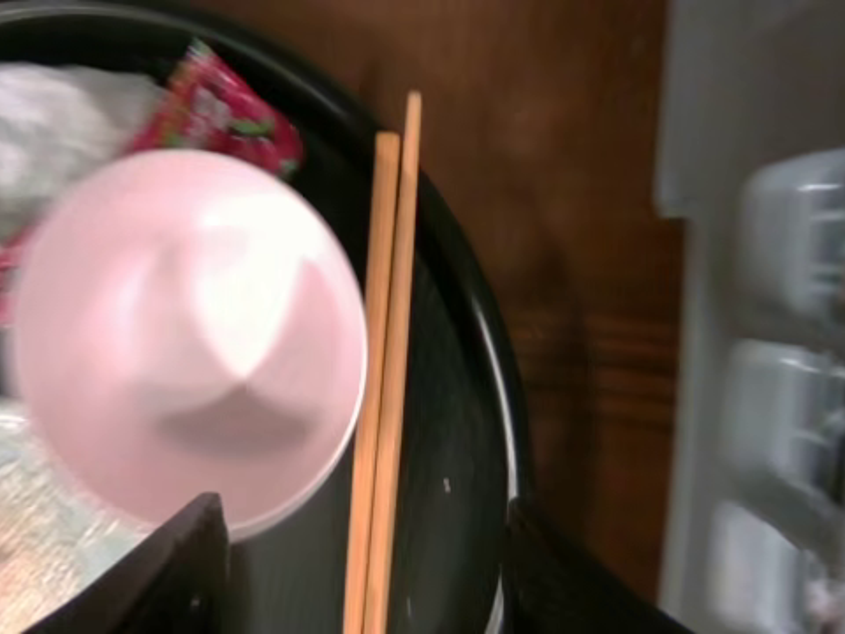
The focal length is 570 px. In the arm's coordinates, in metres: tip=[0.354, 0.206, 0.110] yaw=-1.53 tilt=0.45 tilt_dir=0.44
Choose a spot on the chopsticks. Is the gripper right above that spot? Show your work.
Chopsticks: pixel (386, 353)
Going straight down, the gripper lands at: (413, 404)
Gap right in the picture ≈ -0.007 m
Gap up in the picture ≈ 0.021 m
Picture right, in the arm's axes = (cos(yaw), sin(yaw)) = (cos(-1.53), sin(-1.53)) = (0.041, -0.999)
Picture up, in the arm's axes = (-sin(yaw), cos(yaw)) = (0.999, 0.041)
Move = gap right × picture right + gap up × picture up = -0.007 × (0.041, -0.999) + 0.021 × (0.999, 0.041) = (0.021, 0.008) m
Target = tip + move = (0.354, 0.206) + (0.021, 0.008) = (0.375, 0.214) m
Distance to move = √(0.021² + 0.008²) = 0.022 m
Lined up (within 0.02 m)? 0.022 ≥ 0.02, so no
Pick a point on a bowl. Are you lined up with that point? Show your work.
Bowl: pixel (192, 335)
Going straight down, the gripper lands at: (413, 404)
Gap right in the picture ≈ -0.086 m
Gap up in the picture ≈ 0.025 m
Picture right, in the arm's axes = (cos(yaw), sin(yaw)) = (cos(-1.53), sin(-1.53)) = (0.041, -0.999)
Picture up, in the arm's axes = (-sin(yaw), cos(yaw)) = (0.999, 0.041)
Move = gap right × picture right + gap up × picture up = -0.086 × (0.041, -0.999) + 0.025 × (0.999, 0.041) = (0.021, 0.087) m
Target = tip + move = (0.354, 0.206) + (0.021, 0.087) = (0.375, 0.293) m
Distance to move = √(0.021² + 0.087²) = 0.089 m
Lined up (within 0.02 m)? 0.089 ≥ 0.02, so no
